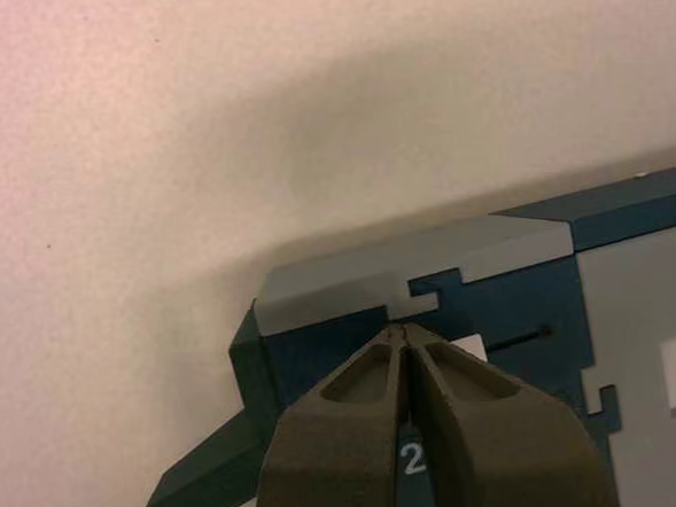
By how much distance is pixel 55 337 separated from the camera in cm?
22.9

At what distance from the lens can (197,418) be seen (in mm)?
236

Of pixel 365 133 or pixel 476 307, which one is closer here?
pixel 476 307

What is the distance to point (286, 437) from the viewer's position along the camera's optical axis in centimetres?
7.7

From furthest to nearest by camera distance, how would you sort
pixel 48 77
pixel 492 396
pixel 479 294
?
pixel 48 77 → pixel 479 294 → pixel 492 396

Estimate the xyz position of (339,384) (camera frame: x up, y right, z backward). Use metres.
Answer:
(-0.026, 0.000, -0.097)

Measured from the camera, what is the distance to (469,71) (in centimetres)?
22.7

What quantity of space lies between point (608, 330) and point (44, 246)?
228 mm

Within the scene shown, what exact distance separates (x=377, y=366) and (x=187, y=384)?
0.15 meters

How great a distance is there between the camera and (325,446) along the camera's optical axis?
0.244 feet

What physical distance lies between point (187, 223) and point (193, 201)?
0.033 ft

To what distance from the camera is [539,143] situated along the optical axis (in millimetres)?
233

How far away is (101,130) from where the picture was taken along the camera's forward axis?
8.72 inches

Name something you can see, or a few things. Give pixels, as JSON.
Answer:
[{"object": "slider", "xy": [469, 349]}]

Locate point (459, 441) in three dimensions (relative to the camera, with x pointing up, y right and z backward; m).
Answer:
(-0.031, 0.020, -0.080)

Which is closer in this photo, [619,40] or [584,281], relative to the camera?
[584,281]

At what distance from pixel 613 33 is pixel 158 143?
218mm

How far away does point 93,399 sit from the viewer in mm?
233
